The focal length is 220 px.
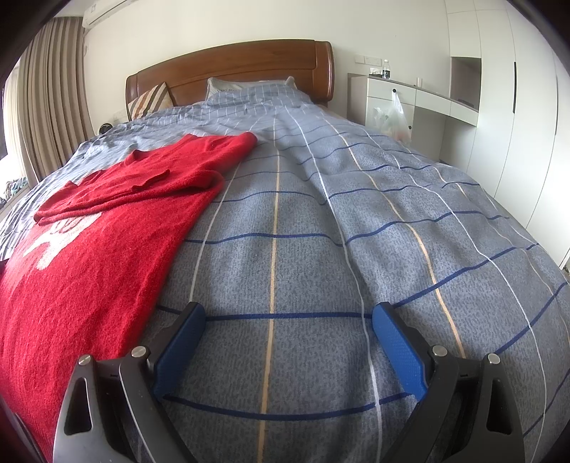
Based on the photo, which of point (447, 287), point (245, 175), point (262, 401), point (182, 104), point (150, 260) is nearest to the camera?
point (262, 401)

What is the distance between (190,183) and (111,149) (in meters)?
0.88

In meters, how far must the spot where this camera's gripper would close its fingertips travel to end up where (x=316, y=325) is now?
0.04

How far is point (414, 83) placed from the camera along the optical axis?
1394mm

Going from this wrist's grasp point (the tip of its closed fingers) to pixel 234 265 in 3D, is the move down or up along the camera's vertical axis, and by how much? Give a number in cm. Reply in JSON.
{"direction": "up", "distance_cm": 2.5}

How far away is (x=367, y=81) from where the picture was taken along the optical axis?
1.11m

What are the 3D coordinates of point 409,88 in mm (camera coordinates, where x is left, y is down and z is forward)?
(-879, -1125, 1096)

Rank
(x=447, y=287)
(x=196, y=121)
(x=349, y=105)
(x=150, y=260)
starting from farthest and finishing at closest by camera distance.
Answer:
(x=349, y=105)
(x=196, y=121)
(x=150, y=260)
(x=447, y=287)

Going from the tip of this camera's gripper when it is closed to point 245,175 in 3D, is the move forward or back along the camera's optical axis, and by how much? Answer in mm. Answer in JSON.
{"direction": "forward", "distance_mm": 77}

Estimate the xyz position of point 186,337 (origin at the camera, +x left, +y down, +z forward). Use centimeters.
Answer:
(4.1, 3.8, 7.5)

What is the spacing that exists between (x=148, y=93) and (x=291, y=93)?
1.22 m

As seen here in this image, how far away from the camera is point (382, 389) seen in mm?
66

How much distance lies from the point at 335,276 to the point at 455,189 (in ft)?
0.54

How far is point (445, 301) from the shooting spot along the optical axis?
3.31 inches

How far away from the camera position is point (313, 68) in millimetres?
1295

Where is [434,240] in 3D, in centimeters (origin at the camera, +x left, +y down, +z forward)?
(-9.0, -0.2, 11.4)

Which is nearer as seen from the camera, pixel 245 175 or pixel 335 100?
pixel 245 175

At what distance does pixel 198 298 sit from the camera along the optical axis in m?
0.10

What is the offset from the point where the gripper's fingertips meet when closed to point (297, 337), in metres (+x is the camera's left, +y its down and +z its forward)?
(-0.003, 0.002, -0.045)

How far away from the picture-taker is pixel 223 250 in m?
0.12

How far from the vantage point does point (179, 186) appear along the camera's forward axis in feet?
0.56

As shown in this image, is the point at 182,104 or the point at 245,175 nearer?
the point at 245,175

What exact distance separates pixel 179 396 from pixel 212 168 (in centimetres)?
19.3

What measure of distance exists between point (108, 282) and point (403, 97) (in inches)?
69.46

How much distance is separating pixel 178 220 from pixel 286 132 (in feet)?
0.91

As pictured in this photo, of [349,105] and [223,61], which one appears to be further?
[349,105]

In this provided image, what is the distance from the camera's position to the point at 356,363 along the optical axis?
7.5 centimetres
